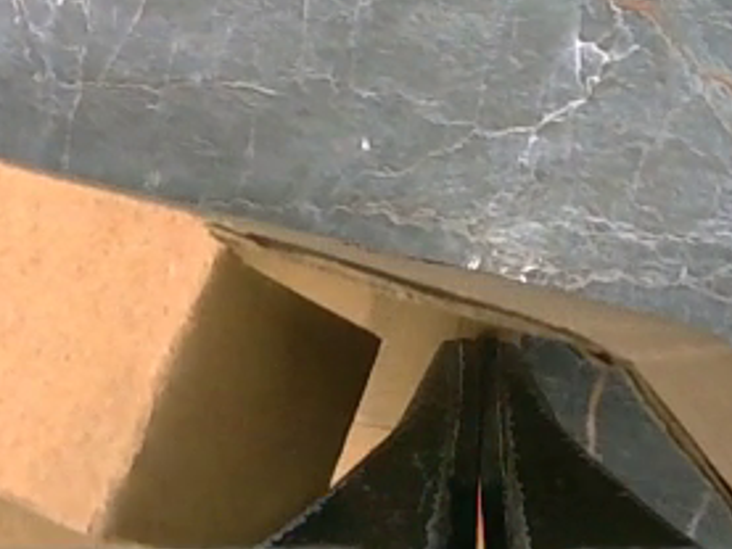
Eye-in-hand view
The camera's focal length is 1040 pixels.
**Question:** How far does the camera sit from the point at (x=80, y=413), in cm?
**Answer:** 8.8 centimeters

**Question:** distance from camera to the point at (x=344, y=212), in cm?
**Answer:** 17.1 centimeters

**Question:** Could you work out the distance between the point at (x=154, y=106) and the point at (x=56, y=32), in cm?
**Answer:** 2.7 centimeters

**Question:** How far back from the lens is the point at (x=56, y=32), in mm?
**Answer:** 197 millimeters

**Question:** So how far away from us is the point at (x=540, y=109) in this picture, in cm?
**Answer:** 16.0 centimeters

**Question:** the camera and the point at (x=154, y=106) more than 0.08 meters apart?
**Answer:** yes

